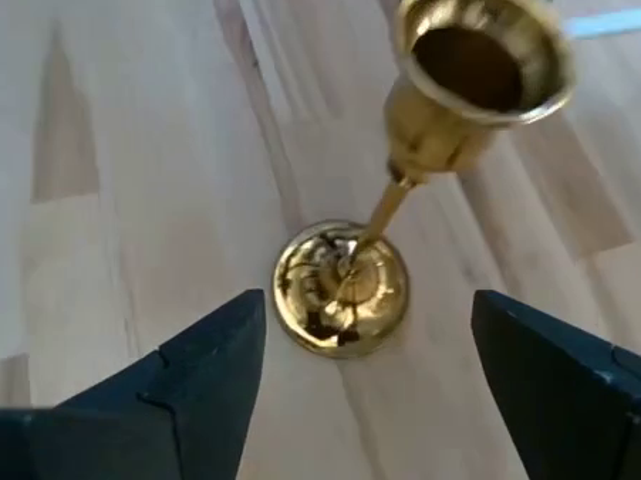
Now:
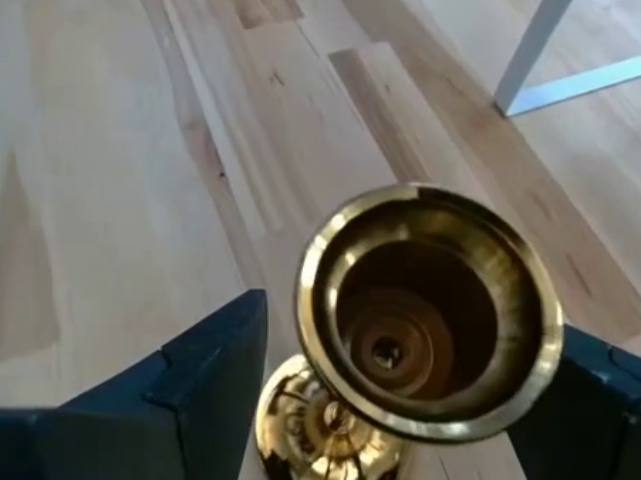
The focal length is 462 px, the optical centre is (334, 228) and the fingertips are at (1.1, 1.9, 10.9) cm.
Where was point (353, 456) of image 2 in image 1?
[354, 305]
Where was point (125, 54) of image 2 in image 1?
out of view
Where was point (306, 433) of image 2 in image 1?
[322, 287]
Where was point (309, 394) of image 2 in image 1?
[317, 259]
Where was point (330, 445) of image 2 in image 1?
[341, 289]
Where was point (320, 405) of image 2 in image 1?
[331, 264]
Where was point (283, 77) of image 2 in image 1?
out of view
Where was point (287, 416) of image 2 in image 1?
[303, 280]
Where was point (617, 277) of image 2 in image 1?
[603, 199]
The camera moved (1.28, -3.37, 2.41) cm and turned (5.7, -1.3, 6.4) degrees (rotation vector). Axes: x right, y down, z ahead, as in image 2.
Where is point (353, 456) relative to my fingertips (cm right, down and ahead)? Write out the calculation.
Same point in image 1: (354, 305)
Lens distortion: small
Without the rotation = (354, 305) rotated by (-5.7, 1.3, -6.4) degrees = (376, 350)
Disparity in y = 350 - 456 = -106 px
Pixels from centre = 350 - 228 = 122 px
Depth = (focal length * move down - pixels from centre * move ahead) / disparity = (462 * (-3.37) - 122 * 2.41) / (-106) = (-1556.94 - 294.02) / (-106) = -1850.96 / (-106) = 17.5 cm
Right of the camera = (x - centre x) * depth / focal length = (353 - 334) * 17.5 / 462 = 0.7 cm
Down from the camera = (y - centre y) * depth / focal length = (456 - 228) * 17.5 / 462 = 8.6 cm
From the fingertips = (right, down, depth) - fingertips = (0.7, 8.6, 17.5) - (1.1, 1.9, 10.9) = (-0.4, 6.7, 6.6) cm
Is that point where the fingertips would close? no
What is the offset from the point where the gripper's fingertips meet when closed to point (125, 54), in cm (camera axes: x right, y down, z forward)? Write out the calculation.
Same point in image 1: out of view, so can't triangulate
Estimated depth: about 29.1 cm
Right of the camera: about -13.3 cm
Down from the camera: about -11.1 cm
From the fingertips = (right, down, depth) - fingertips = (-13.3, -11.1, 29.1) - (1.1, 1.9, 10.9) = (-14.4, -13.0, 18.2) cm
Is that point where the fingertips would close? no
